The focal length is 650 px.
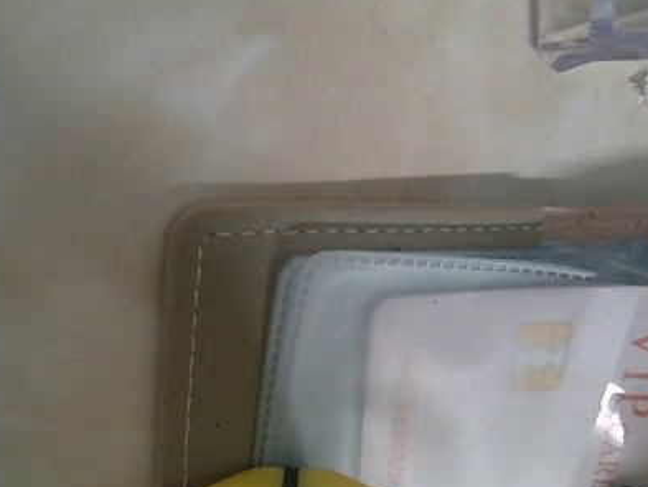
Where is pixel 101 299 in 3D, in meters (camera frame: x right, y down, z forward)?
(-0.026, 0.007, 0.075)

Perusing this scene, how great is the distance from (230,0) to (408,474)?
0.071 m

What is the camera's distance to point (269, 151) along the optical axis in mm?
82

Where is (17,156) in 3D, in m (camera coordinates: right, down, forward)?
(-0.032, -0.009, 0.066)

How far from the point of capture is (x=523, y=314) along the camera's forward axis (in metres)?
0.096

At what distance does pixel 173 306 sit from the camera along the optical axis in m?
0.081

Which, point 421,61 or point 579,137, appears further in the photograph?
point 579,137

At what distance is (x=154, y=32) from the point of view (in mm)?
70

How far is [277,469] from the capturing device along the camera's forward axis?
0.087m

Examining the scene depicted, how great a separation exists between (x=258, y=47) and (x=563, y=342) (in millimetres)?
62

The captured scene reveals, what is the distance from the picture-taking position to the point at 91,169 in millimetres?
71

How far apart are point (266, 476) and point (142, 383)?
0.020 m

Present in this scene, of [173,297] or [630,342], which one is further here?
[630,342]

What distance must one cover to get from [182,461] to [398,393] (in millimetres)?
32

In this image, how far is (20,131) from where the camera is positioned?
66 millimetres

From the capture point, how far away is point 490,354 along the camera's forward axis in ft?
0.316

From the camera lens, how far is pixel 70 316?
74 mm

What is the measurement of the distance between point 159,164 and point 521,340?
0.191 feet

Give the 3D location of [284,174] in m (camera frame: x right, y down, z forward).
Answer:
(-0.005, -0.009, 0.084)
